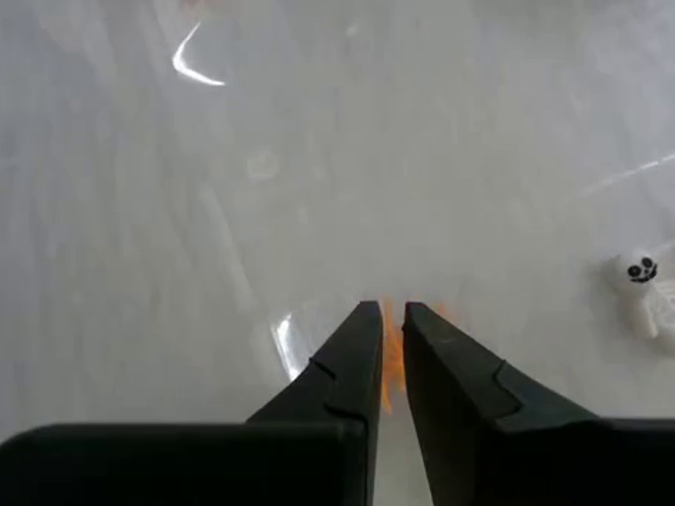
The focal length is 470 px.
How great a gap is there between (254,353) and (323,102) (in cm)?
8.8

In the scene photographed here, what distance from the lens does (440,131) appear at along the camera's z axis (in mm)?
158

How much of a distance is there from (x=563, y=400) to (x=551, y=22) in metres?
0.155

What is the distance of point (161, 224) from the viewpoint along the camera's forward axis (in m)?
0.157

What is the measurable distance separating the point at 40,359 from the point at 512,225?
15.5cm

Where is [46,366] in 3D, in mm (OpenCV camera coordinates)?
(-90, 35, 148)

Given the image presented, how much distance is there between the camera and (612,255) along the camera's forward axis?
0.471 feet

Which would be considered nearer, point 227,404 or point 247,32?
point 227,404

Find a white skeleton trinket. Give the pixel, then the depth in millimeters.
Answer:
(658, 301), 130 millimeters

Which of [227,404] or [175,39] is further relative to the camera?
[175,39]

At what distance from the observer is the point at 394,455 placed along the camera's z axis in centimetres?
13.4

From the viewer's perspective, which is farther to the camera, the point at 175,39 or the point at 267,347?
the point at 175,39

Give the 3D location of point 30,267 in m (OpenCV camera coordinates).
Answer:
(-0.101, 0.005, 0.156)

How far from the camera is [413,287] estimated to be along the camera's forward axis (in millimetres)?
146

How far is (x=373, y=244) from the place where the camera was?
5.91 inches

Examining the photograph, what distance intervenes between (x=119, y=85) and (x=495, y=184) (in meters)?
0.138

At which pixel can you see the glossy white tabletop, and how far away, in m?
(116, 209), 0.159 m

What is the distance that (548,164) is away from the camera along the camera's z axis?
153 mm

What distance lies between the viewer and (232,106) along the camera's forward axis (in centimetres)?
16.6

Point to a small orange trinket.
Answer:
(390, 357)
